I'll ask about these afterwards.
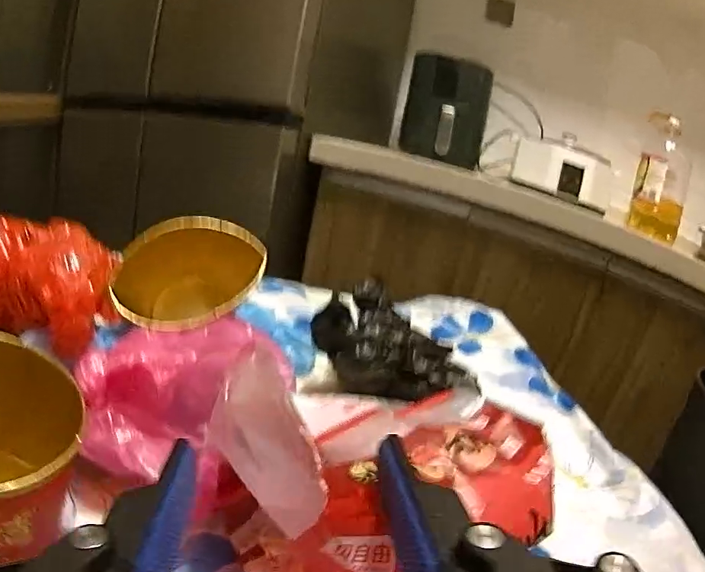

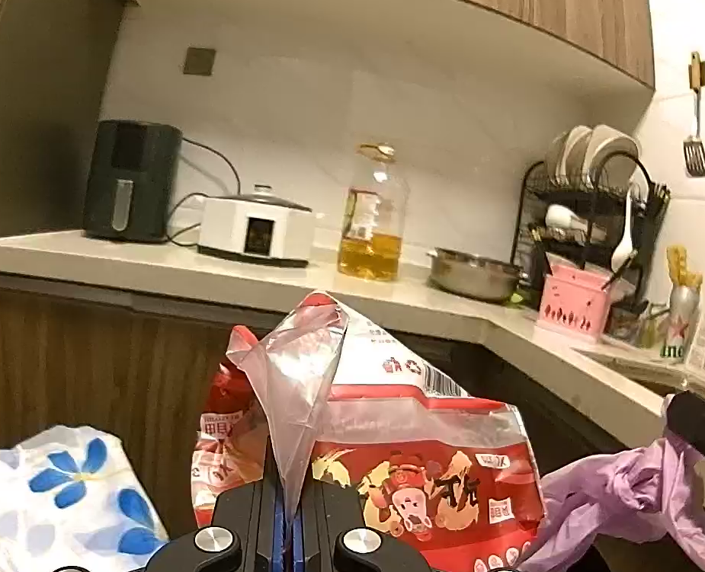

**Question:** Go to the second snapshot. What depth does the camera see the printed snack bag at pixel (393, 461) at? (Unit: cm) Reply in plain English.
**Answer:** 14.5 centimetres, roughly.

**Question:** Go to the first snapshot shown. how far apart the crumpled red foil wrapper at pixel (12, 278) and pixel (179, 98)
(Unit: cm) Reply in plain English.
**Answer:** Around 83.9 centimetres, point to point.

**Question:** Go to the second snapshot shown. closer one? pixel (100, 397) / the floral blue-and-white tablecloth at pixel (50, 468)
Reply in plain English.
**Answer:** The floral blue-and-white tablecloth at pixel (50, 468) is the nearer one.

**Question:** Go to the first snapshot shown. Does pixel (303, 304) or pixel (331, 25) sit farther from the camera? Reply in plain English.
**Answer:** I'd go with pixel (331, 25).

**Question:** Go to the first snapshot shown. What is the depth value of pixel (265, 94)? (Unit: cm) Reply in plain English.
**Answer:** The depth is 82.0 centimetres.

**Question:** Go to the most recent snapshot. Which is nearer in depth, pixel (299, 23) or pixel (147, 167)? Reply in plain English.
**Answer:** Pixel (147, 167) is closest.

